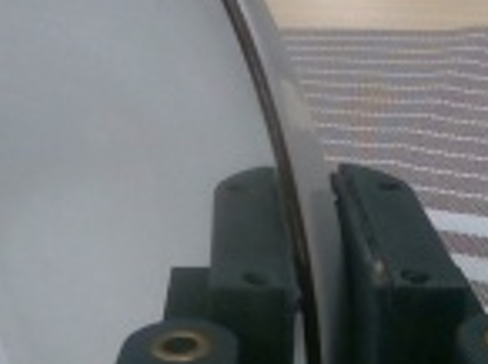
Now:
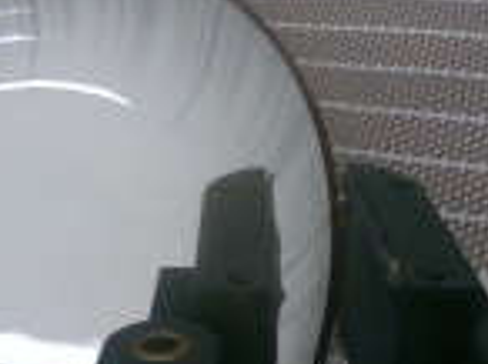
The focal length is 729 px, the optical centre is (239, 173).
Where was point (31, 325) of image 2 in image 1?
hidden
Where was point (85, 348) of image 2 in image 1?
hidden
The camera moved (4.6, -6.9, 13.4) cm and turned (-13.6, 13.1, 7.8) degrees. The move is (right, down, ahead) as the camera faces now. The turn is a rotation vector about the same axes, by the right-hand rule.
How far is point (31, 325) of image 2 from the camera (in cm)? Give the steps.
Same point in image 1: hidden, so can't triangulate
Depth by eye: about 16.0 cm
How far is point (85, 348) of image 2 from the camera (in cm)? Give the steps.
Same point in image 1: hidden, so can't triangulate
Depth by eye: about 15.2 cm
